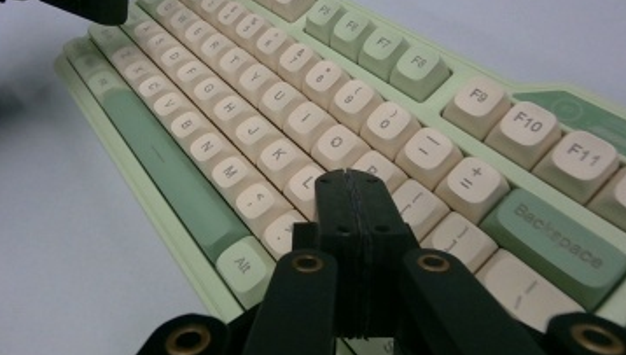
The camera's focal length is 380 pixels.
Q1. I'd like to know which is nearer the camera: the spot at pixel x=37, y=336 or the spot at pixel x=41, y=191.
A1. spot at pixel x=37, y=336

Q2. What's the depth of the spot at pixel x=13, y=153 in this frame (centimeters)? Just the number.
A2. 23.6

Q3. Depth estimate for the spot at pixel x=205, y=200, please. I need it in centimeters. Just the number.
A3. 15.2

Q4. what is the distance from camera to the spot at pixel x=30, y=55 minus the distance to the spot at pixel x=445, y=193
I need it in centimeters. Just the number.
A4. 16.4

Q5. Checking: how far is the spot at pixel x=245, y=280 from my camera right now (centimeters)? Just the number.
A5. 13.0

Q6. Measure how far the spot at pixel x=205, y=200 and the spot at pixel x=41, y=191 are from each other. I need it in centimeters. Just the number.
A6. 12.7

